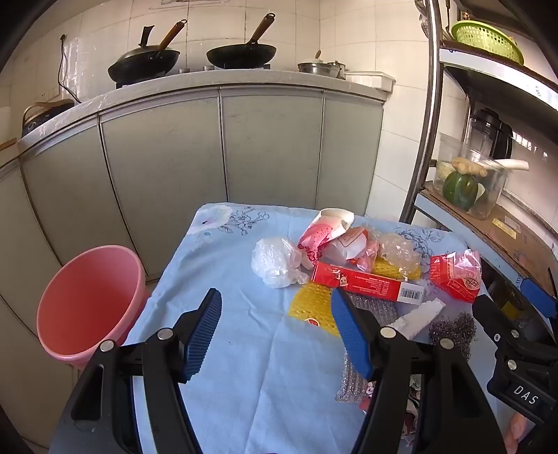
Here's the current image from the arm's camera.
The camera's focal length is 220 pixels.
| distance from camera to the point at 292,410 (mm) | 144 |
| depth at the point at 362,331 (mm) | 77 |
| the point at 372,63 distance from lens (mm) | 750 |
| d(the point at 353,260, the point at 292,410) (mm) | 200 |
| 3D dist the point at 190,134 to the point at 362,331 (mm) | 697 |
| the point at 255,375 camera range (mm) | 173 |
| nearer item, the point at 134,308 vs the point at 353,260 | point at 134,308 |
